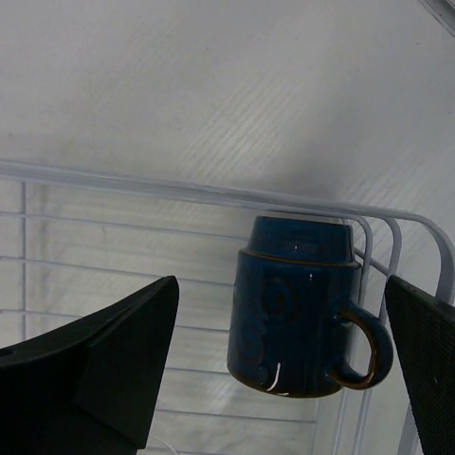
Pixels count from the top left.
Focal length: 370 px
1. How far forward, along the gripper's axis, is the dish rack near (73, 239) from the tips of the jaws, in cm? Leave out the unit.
6.7
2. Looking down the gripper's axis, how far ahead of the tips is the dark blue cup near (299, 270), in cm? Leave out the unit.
1.0
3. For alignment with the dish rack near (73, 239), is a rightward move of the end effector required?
No.
